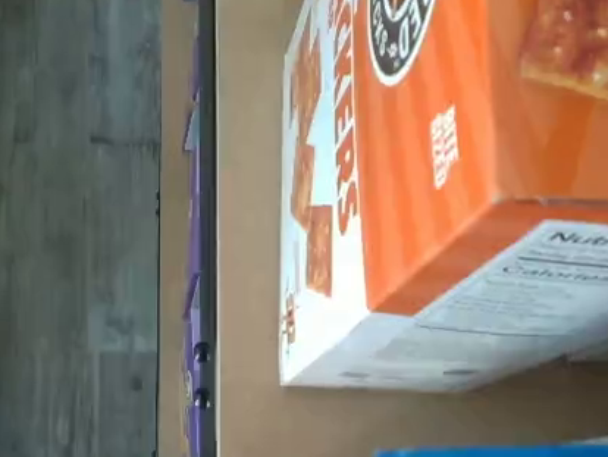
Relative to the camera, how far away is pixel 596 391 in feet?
1.180

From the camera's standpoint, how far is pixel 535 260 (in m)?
0.169

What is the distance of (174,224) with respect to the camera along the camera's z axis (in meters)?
1.046

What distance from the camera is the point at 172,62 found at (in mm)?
1119

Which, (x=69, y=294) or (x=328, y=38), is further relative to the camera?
(x=69, y=294)

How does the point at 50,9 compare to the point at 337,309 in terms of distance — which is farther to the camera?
the point at 50,9

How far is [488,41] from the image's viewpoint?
149 millimetres

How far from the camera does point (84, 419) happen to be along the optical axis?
1.018 m

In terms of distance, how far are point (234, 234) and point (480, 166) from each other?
21.6 centimetres

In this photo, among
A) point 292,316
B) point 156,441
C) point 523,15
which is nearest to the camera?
point 523,15

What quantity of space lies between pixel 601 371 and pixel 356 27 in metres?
0.201

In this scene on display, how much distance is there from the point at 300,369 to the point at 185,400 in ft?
1.884

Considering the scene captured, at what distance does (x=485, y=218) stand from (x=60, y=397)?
37.28 inches

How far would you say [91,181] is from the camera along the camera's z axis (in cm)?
111.1

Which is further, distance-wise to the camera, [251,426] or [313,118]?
[251,426]

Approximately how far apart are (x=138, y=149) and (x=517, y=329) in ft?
3.138

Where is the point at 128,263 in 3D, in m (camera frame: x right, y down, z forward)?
(-0.215, 0.043, 1.087)

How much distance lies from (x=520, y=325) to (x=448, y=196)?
74 mm

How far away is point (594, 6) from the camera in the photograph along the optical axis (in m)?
0.151

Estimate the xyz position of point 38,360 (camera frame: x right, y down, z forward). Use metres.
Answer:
(-0.308, 0.154, 1.029)

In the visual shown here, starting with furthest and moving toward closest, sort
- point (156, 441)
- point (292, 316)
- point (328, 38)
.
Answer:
point (156, 441) → point (292, 316) → point (328, 38)

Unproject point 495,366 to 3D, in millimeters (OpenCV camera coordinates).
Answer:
(62, 44, 281)

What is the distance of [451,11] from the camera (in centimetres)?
16.5
